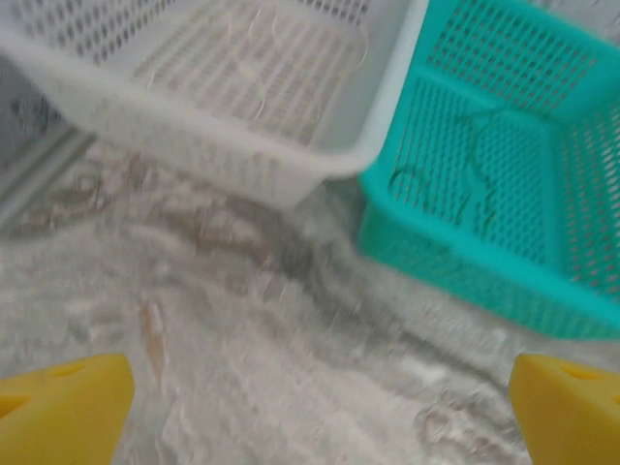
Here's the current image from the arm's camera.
the surface at <282, 282> vs the surface at <243, 47> closest: surface at <282, 282>
viewer distance to the teal basket seen at <455, 266> (centimetres): 24.8
depth margin the surface at <531, 21> over the surface at <250, 258> (centimetres): 12.2
